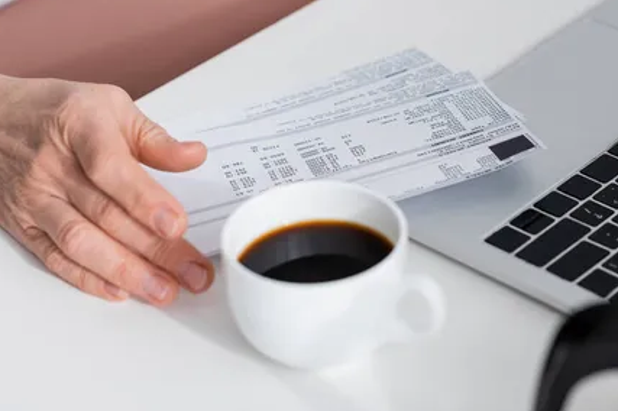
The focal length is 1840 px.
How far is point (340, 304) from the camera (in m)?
0.82
